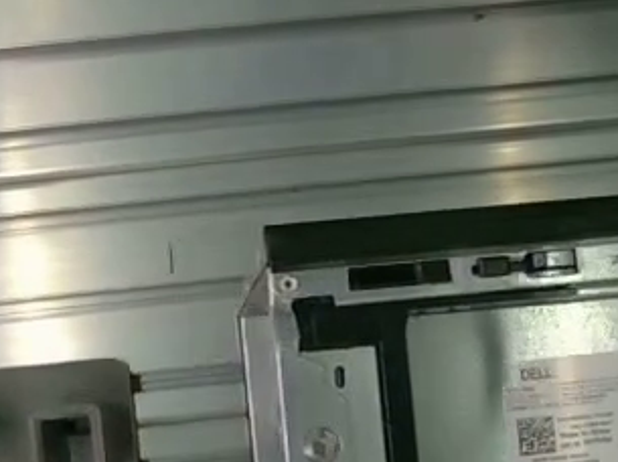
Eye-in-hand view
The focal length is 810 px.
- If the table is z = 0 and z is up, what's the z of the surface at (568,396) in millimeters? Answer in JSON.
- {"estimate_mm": 153}
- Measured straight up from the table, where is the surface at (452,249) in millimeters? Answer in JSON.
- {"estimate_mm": 165}
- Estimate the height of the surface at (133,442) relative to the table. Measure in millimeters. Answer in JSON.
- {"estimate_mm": 0}
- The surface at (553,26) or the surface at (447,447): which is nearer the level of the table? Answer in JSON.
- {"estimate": "surface at (553,26)"}
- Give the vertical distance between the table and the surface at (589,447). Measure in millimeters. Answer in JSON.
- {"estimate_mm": 153}
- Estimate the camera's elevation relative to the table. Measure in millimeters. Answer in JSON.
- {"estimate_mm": 370}
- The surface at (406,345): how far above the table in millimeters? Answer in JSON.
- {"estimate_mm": 156}
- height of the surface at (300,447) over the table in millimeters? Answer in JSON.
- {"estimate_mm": 167}
